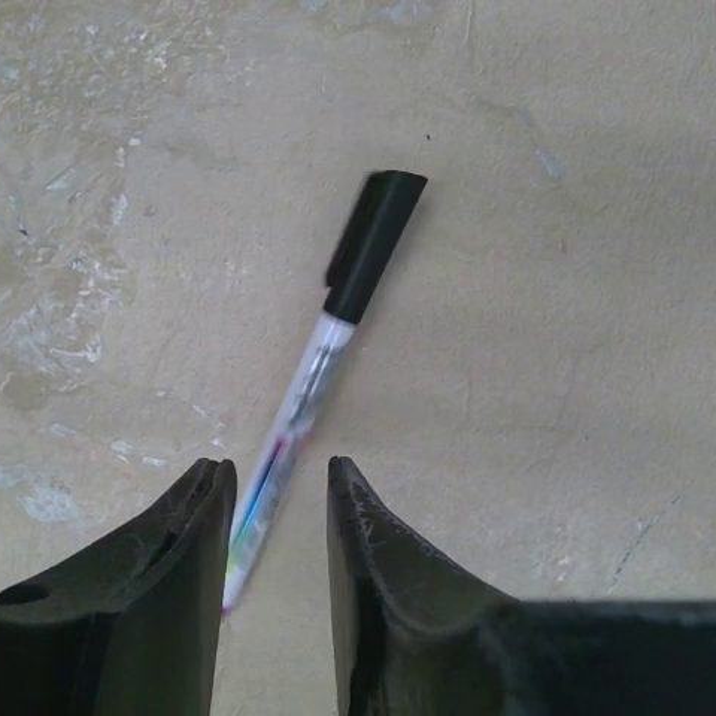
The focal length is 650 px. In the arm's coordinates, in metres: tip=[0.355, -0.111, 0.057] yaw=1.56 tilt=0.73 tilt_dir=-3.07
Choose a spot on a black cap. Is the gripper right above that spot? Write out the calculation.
Black cap: at (393, 187)
Going straight down, the gripper lands at: (297, 428)
Offset right in the image ≈ 0.026 m
Offset up in the image ≈ 0.068 m
Image right, in the arm's axes = (cos(yaw), sin(yaw)) = (cos(1.56), sin(1.56)) = (0.011, 1.000)
Image up, in the arm's axes = (-sin(yaw), cos(yaw)) = (-1.000, 0.011)
Move = offset right · image right + offset up · image up = 0.026 · (0.011, 1.000) + 0.068 · (-1.000, 0.011) = (-0.068, 0.027) m
New position = tip + move = (0.355, -0.111) + (-0.068, 0.027) = (0.287, -0.084) m
Distance to move = √((-0.068)² + 0.027²) = 0.073 m
Lined up (within 0.02 m)? 0.073 ≥ 0.02, so no
